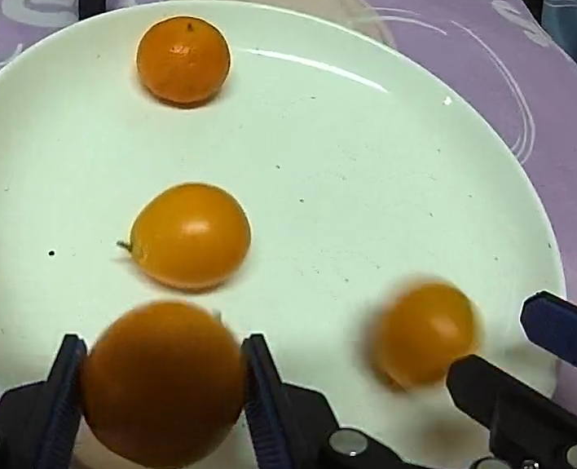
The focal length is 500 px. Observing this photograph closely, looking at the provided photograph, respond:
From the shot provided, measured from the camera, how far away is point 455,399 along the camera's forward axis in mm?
135

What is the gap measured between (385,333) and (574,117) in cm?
27.9

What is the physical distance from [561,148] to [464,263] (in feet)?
0.500

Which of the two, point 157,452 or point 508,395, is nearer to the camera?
point 157,452

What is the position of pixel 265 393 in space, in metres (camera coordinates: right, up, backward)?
(-0.004, -0.031, -0.095)

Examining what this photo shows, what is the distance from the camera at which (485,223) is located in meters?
0.233

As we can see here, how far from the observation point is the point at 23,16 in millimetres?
245

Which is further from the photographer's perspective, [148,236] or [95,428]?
[148,236]

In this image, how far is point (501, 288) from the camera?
21.2 centimetres

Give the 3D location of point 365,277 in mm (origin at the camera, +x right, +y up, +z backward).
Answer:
(32, -17, -203)

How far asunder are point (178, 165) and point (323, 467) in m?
0.158

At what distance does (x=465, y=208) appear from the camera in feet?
0.790

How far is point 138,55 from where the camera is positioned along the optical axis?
0.706ft

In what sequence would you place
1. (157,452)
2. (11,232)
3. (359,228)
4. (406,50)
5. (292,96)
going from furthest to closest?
(406,50)
(292,96)
(359,228)
(11,232)
(157,452)

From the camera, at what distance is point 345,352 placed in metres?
0.180

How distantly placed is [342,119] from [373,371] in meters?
0.134

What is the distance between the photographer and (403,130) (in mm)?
260
